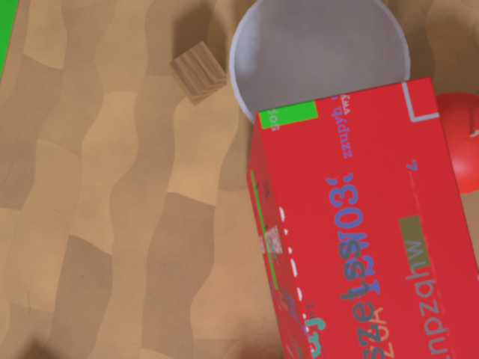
depth of the cube at pixel x=197, y=73: 43.5 cm.
d(the cube at pixel x=197, y=73, pixel x=458, y=135): 16.5 cm.
distance between pixel x=272, y=224 and the bowl at pixel x=313, y=51: 21.3 cm.
nearest to cam (the bowl at pixel x=313, y=51|pixel x=440, y=301): Pixel x=440, y=301.
estimated depth of pixel x=272, y=224: 27.9 cm.
pixel x=322, y=197 → pixel x=418, y=231 length: 3.6 cm.
depth reading for pixel x=418, y=231: 23.6 cm.
depth at pixel x=322, y=197: 23.7 cm.
